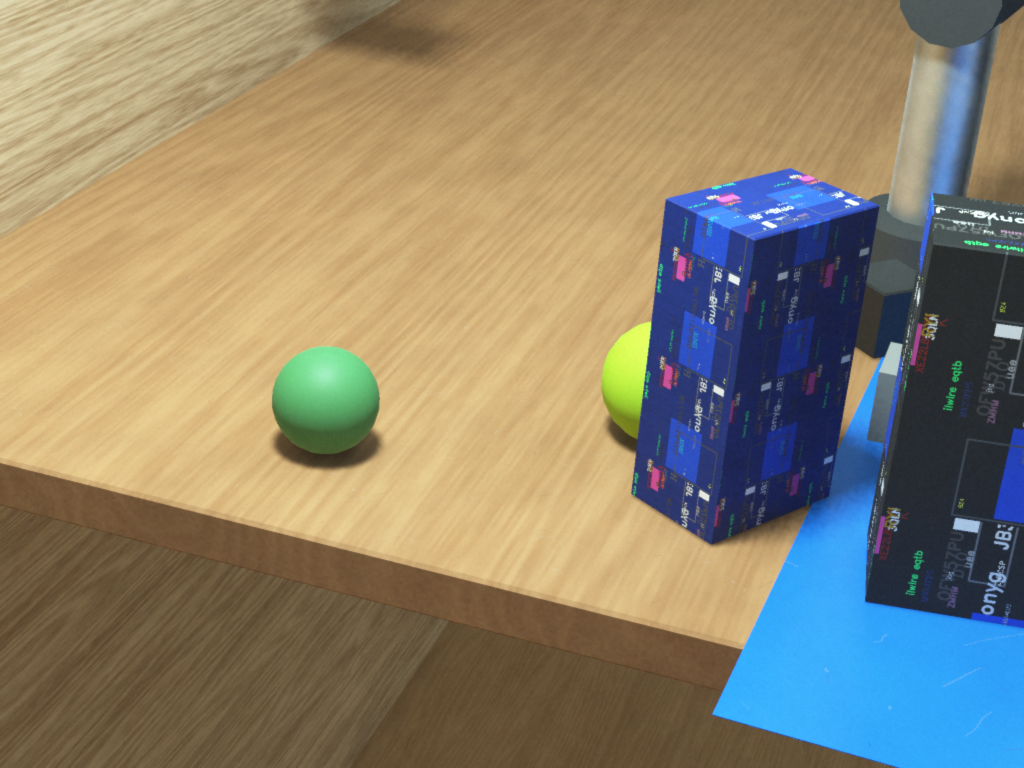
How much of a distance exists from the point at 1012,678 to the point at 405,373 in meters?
0.40

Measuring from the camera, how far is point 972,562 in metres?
0.86

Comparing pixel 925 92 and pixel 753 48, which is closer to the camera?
pixel 925 92

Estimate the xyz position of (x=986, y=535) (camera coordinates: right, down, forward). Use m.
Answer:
(0.224, 0.071, 0.850)

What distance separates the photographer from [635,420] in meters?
0.98

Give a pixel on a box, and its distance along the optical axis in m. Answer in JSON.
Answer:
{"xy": [750, 350], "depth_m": 0.872}

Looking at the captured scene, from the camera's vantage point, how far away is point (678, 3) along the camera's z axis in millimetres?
1871

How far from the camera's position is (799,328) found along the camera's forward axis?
89.0 centimetres

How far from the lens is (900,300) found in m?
1.12

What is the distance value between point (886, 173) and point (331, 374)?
0.66 meters

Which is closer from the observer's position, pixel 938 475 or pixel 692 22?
pixel 938 475

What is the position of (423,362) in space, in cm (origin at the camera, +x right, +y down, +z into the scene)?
(-5.3, -1.3, 108.0)

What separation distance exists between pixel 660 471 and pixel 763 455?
55mm

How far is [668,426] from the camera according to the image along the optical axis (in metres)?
0.92

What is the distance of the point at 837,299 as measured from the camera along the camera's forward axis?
901 mm

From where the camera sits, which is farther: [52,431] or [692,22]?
[692,22]

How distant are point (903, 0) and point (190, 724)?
3.080 feet

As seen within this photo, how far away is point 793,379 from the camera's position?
90.4cm
